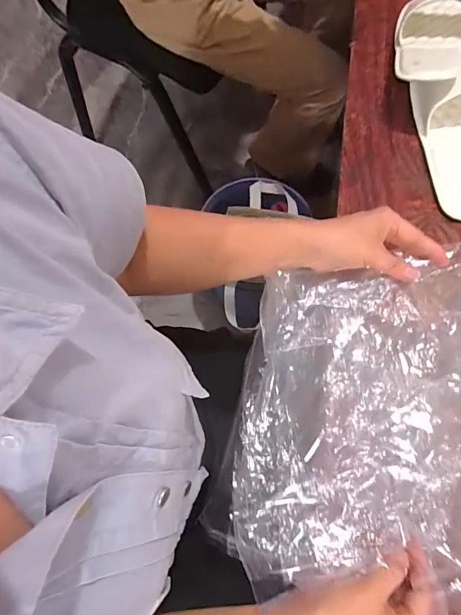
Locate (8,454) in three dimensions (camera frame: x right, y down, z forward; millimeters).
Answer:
(-92, 63, 162)

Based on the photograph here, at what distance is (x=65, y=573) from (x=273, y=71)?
3.256ft

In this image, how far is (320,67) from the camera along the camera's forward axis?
0.901m

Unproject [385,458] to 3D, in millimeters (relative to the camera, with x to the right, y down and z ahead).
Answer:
(168, 165, 382)

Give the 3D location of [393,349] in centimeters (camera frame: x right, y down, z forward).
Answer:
(18.7, 5.0, 42.2)

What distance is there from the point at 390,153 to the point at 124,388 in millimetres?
478

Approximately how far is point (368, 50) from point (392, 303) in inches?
16.13

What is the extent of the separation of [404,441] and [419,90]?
43.5 centimetres

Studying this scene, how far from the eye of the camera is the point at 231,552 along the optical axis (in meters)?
0.363

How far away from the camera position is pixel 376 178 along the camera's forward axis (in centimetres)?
52.7

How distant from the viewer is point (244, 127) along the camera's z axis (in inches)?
54.70

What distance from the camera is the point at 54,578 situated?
19.4 cm

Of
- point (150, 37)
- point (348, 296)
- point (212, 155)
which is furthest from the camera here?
point (212, 155)

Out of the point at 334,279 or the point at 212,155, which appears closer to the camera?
the point at 334,279

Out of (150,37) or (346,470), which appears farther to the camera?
(150,37)

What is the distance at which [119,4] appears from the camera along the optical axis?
957 mm

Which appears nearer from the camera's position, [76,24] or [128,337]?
[128,337]

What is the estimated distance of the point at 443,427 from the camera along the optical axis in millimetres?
381

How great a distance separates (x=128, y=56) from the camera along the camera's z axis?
102.9 cm

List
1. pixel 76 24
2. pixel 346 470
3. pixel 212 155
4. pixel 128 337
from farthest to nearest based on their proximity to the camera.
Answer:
pixel 212 155, pixel 76 24, pixel 346 470, pixel 128 337

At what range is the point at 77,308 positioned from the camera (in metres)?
0.202

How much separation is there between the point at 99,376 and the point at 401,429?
0.324 metres

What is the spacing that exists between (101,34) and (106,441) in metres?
1.084
